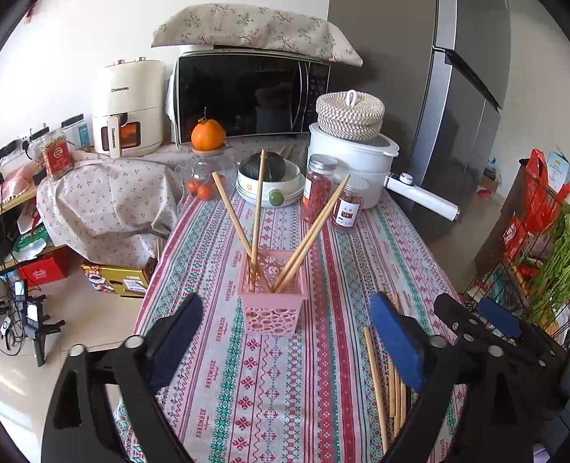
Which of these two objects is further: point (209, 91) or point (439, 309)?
point (209, 91)

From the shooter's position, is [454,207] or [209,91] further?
[209,91]

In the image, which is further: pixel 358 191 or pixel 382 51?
pixel 382 51

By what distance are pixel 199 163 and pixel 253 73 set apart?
0.946ft

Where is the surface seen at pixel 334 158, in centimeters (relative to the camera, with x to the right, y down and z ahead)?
(11.2, -16.6, 49.2)

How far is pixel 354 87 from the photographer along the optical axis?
0.722 m

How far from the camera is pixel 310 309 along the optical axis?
1.128 ft

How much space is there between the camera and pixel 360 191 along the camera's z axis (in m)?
0.432

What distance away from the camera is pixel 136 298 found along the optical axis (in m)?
0.639

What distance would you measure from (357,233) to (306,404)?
1.254ft

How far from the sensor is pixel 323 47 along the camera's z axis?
504mm

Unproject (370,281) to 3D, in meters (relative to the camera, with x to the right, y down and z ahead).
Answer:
(0.159, 0.093, 0.399)

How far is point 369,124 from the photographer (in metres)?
0.432

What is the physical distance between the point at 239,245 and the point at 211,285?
10.6 cm

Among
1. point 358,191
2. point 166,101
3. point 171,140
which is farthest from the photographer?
point 171,140

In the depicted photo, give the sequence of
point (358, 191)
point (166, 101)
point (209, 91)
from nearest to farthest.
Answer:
1. point (358, 191)
2. point (209, 91)
3. point (166, 101)

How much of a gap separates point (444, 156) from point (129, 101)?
38.06 inches

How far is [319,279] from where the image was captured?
0.395 meters

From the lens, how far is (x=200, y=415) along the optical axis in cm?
19.4

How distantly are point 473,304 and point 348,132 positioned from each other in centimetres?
52.5

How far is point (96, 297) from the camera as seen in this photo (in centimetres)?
60.3

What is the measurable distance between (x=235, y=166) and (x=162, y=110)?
31.2 cm

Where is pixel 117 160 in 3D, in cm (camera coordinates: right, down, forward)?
(-46.9, -20.0, 49.5)
